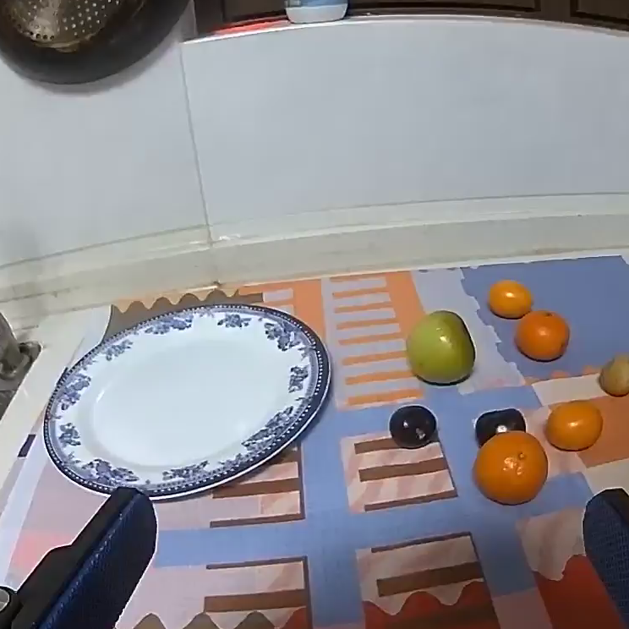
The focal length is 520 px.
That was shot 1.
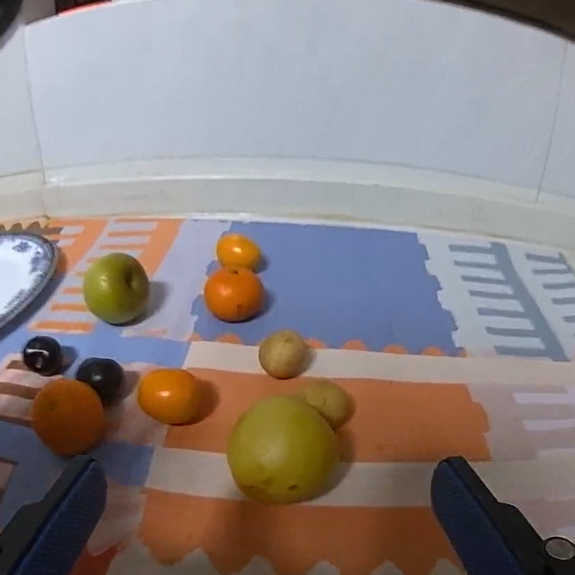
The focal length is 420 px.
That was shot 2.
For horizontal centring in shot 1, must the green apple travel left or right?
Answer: left
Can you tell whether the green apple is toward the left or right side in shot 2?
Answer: left
